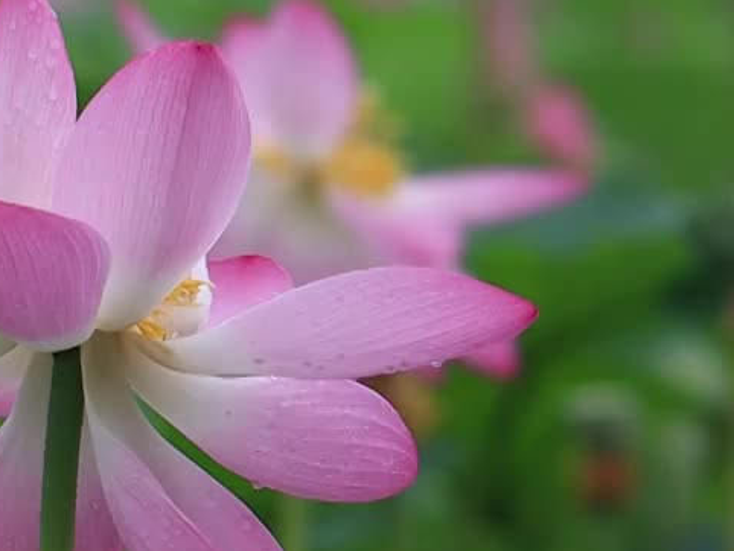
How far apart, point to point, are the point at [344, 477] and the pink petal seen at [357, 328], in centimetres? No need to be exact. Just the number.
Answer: 4
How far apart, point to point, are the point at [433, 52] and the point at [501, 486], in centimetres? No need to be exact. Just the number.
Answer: 111
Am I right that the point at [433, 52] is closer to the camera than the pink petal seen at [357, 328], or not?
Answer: Nope.
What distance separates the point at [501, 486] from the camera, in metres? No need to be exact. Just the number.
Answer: 2.79
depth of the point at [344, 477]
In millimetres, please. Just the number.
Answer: 1155
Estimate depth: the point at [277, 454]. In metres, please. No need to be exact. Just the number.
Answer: 1.16
